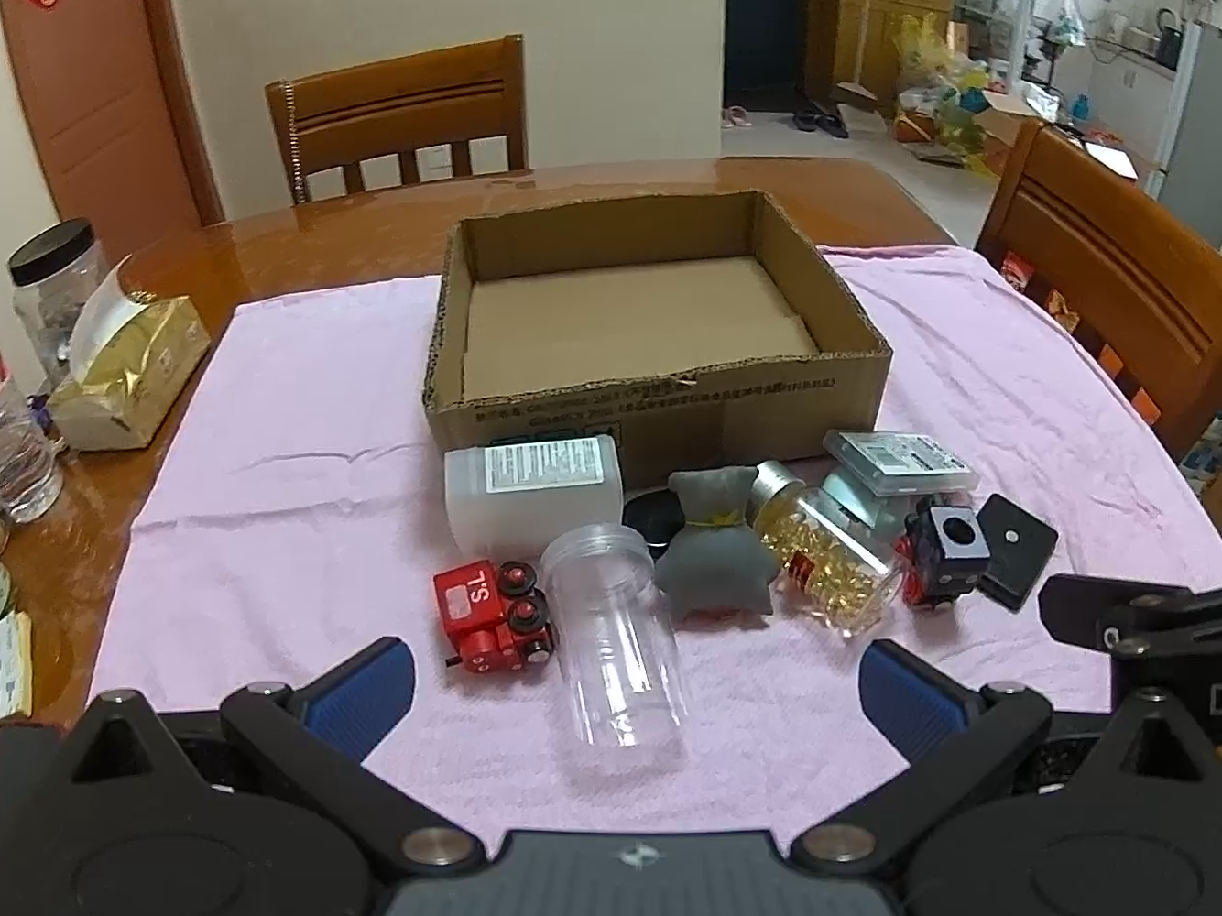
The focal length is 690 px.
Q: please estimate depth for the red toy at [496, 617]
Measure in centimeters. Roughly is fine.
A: 30 cm.
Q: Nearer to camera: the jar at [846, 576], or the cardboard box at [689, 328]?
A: The jar.
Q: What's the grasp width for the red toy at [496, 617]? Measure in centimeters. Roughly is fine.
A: 5 cm.
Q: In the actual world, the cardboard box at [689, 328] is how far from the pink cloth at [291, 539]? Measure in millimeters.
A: 302 mm.
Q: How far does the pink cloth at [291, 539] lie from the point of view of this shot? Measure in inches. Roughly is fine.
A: 14 in.
